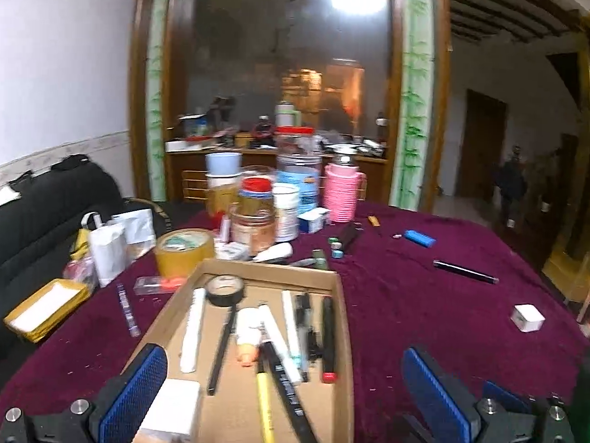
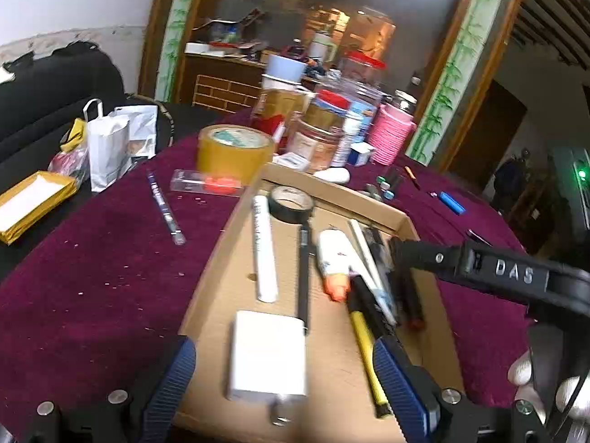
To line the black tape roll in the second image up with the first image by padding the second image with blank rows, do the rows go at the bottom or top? top
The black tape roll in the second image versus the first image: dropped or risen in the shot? risen
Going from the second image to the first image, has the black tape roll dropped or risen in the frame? dropped
